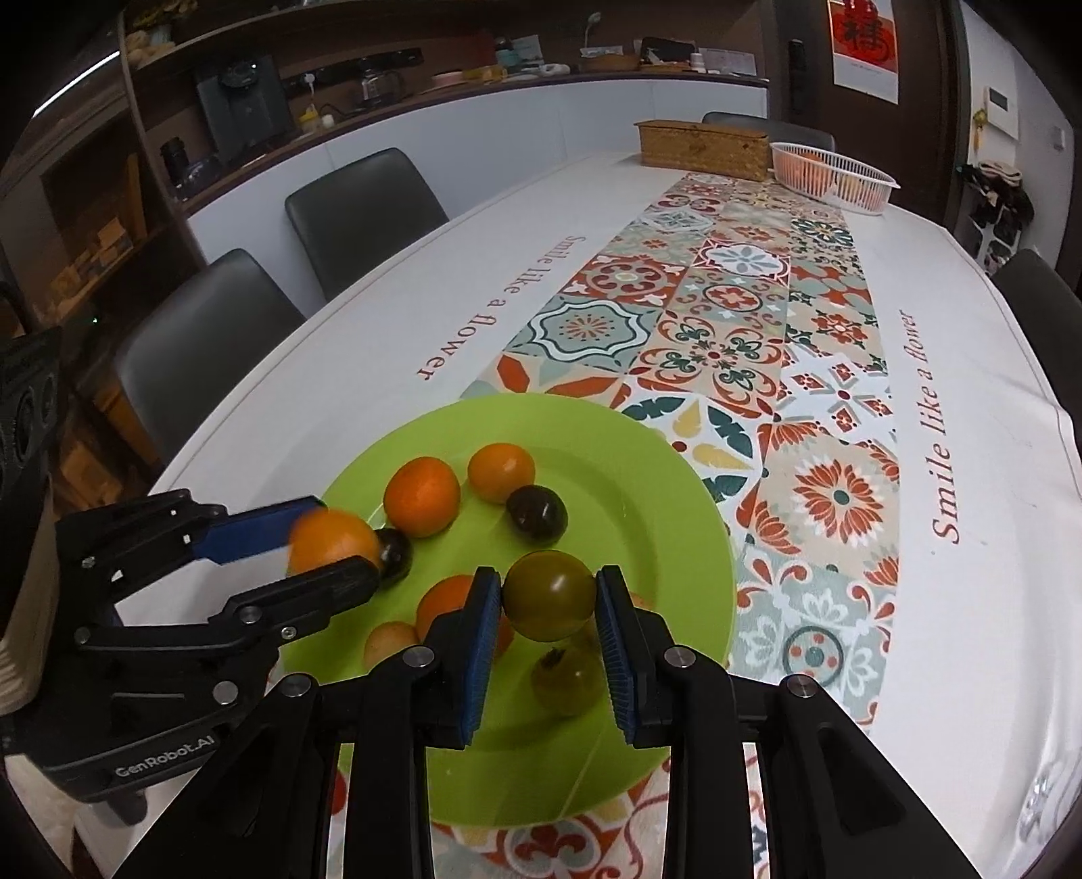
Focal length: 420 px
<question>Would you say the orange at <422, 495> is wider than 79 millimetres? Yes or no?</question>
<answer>No</answer>
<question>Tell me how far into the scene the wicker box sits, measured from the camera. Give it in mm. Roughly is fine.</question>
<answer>Approximately 608 millimetres</answer>
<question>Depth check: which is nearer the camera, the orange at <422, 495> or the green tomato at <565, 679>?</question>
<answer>The green tomato</answer>
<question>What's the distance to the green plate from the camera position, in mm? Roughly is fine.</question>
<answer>Approximately 192 millimetres</answer>
